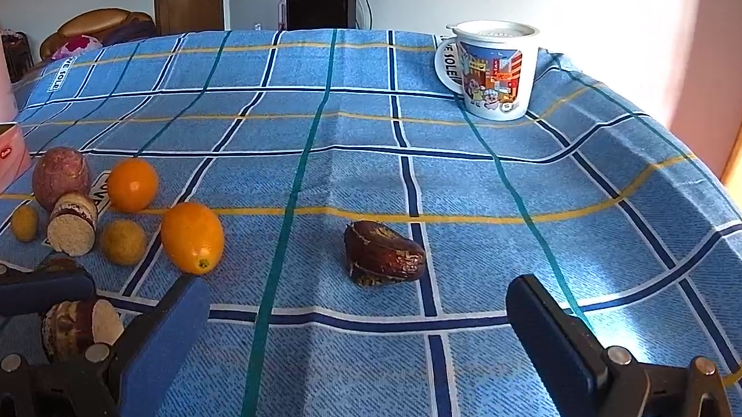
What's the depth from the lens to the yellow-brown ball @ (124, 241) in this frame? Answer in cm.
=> 16.1 centimetres.
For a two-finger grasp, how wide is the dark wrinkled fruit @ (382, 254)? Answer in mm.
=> 37 millimetres.
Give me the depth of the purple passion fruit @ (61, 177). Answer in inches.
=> 7.2 inches.
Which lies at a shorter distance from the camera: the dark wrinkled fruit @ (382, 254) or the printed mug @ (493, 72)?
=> The dark wrinkled fruit.
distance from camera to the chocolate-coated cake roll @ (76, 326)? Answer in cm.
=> 9.9 centimetres.
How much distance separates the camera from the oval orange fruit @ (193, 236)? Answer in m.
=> 0.160 metres.
